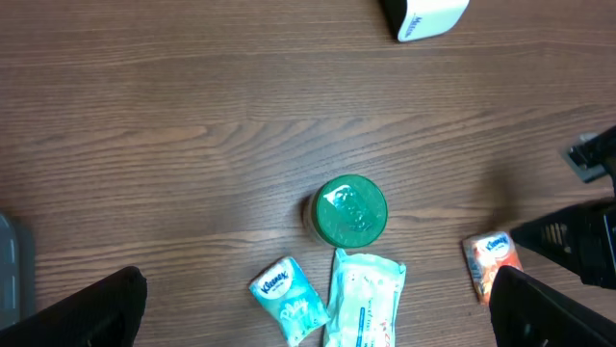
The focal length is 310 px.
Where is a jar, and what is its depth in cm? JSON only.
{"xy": [345, 210], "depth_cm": 27.0}
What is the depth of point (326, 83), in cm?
38.8
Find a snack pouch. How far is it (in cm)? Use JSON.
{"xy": [369, 276], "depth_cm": 32.4}
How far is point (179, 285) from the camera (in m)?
0.319
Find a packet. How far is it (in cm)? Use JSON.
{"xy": [491, 252], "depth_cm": 34.7}
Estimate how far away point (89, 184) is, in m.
0.325
